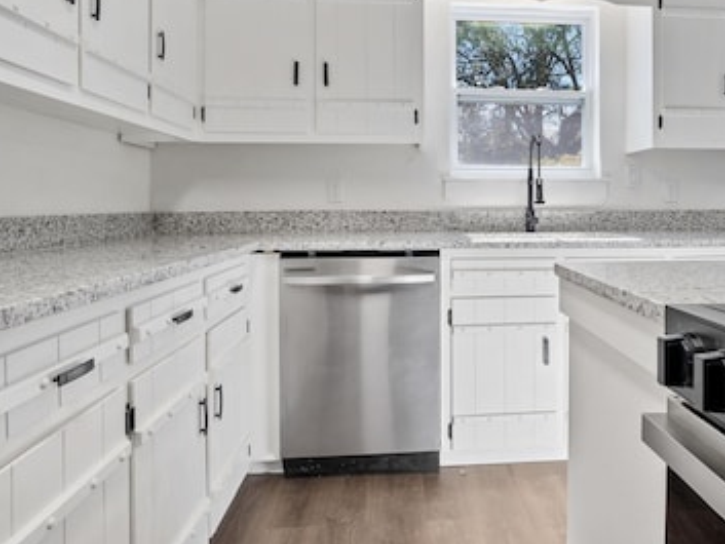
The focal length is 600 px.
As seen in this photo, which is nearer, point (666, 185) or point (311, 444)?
point (311, 444)

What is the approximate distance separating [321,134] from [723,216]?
7.46 feet

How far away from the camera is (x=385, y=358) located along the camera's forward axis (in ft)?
8.24

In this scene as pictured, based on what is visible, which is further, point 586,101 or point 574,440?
point 586,101

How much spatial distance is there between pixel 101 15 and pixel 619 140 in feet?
8.25

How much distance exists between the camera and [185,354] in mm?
1801

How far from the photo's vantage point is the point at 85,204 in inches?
98.0

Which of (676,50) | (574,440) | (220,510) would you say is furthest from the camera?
(676,50)

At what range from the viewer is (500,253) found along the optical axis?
248 cm

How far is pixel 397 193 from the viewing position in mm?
3173

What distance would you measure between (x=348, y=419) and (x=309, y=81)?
153 cm

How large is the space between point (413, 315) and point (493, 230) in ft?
2.91

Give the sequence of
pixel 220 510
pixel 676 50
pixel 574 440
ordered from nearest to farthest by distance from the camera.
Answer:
pixel 574 440 → pixel 220 510 → pixel 676 50

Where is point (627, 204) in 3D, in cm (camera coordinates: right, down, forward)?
(148, -38, 312)

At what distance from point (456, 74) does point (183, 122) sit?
1424mm

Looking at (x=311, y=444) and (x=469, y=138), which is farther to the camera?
(x=469, y=138)

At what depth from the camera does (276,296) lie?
2.54 meters

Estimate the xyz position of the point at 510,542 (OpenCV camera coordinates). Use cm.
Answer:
(50, 88, 200)

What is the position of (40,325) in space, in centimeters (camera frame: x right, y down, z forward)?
(-51, 8, 108)

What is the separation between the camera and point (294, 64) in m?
2.79

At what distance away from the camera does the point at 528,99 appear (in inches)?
124

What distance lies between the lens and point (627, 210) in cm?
310

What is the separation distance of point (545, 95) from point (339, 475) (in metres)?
2.17
